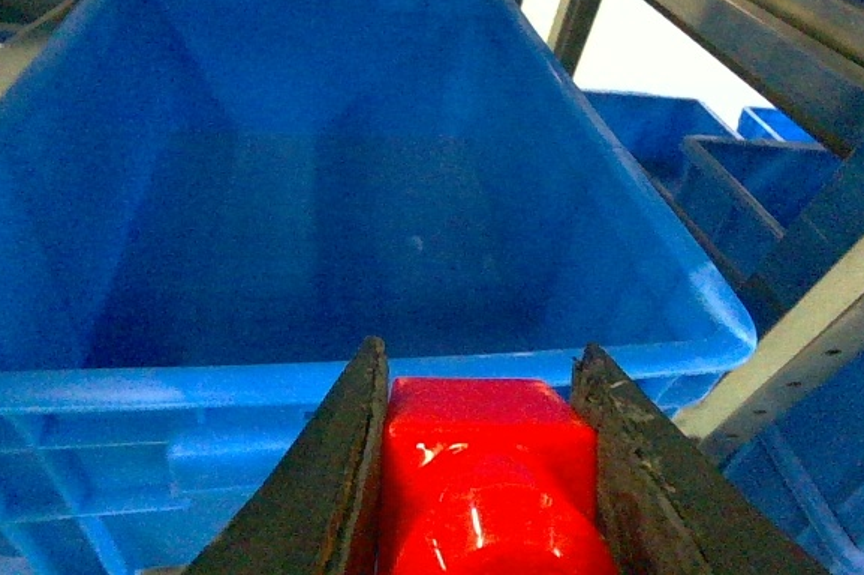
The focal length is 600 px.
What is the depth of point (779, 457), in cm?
55.6
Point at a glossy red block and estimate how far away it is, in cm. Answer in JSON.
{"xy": [485, 469], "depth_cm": 7.4}
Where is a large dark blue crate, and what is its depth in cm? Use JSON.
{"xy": [333, 246], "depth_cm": 50.2}
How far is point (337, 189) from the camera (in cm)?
55.8
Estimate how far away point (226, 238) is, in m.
0.49
